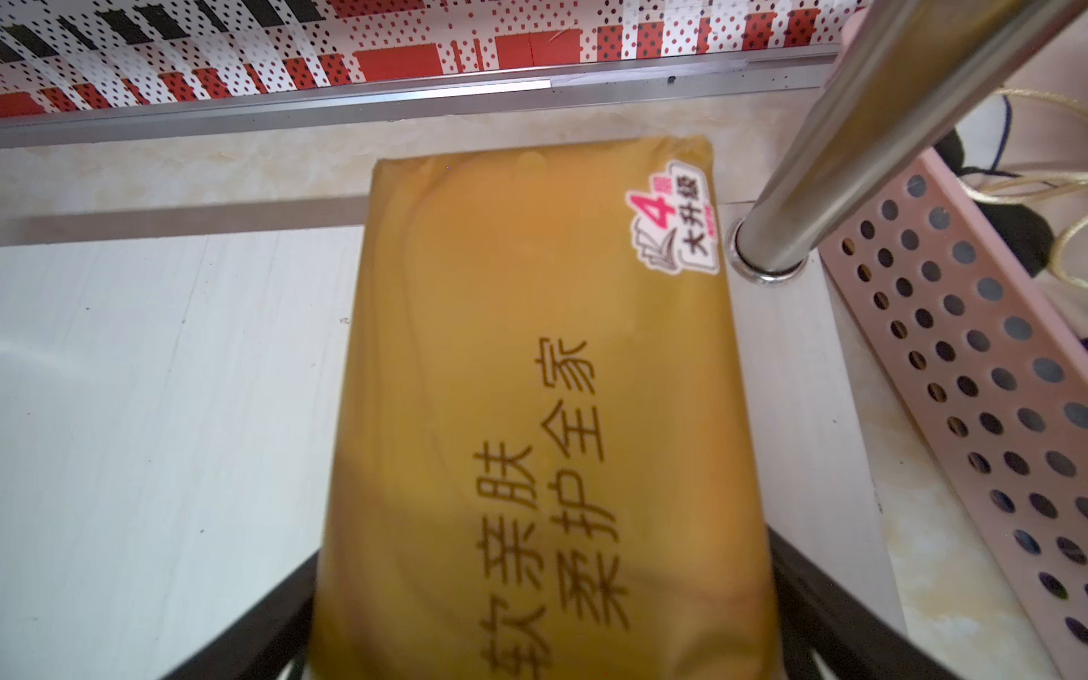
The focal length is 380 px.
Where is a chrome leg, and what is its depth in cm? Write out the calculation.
Pixel: (854, 128)
Opposite edges: (843, 57), (924, 148)
Apparent span = √((924 − 843)² + (148 − 57)²) = 122 px
Actual span ≈ 2.8 cm
Distance = focal length × actual span ÷ apparent span = 380 × 2.8 ÷ 122 = 8.7 cm
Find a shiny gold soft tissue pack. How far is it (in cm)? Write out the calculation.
Pixel: (531, 383)
Opposite edges: (340, 408), (744, 408)
Apparent span = 744 − 340 = 404 px
Actual span ≈ 7.7 cm
Distance = focal length × actual span ÷ apparent span = 380 × 7.7 ÷ 404 = 7.2 cm
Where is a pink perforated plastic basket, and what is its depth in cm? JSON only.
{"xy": [953, 364], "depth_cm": 16.1}
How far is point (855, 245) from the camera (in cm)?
19.1
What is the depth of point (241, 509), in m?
0.142
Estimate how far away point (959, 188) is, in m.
0.141
